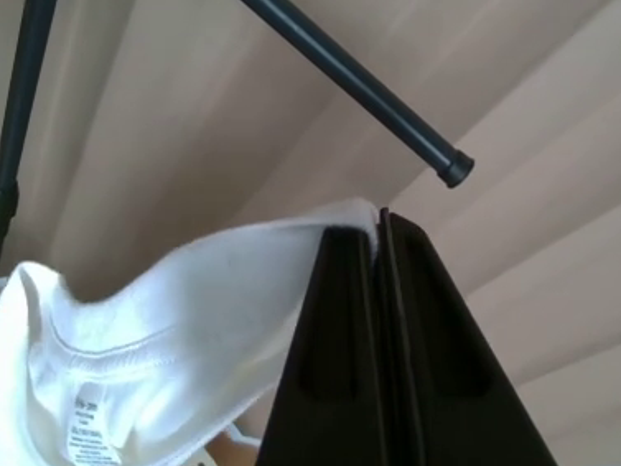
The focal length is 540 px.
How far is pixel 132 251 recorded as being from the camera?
107.3 centimetres

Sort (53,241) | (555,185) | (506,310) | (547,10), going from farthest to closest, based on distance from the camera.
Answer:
(53,241), (506,310), (555,185), (547,10)

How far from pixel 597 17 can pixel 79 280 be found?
1.074 meters

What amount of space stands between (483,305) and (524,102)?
1.149ft

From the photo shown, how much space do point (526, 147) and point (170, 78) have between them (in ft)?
1.544

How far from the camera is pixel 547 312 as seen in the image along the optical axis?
0.780 m

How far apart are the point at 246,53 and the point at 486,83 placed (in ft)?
0.991

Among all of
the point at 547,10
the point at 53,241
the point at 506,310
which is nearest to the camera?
the point at 547,10

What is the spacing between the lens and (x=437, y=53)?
0.590 metres

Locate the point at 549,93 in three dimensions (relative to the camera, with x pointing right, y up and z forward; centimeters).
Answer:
(25.4, 14.9, 56.4)

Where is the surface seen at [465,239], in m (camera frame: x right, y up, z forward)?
(0.219, -0.009, 0.749)

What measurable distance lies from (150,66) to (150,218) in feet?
1.087

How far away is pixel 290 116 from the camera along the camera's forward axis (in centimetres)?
72.1

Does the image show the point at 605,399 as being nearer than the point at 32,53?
No

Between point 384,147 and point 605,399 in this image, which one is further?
point 605,399

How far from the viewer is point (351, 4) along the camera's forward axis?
0.590m

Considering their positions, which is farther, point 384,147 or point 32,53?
point 384,147

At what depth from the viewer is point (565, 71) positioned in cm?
54.5

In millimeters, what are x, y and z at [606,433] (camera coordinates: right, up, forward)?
(532, -361, 921)

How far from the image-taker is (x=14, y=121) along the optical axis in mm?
471

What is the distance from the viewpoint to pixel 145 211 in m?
0.972

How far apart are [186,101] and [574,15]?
50.2cm

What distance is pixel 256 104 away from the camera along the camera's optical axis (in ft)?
2.411
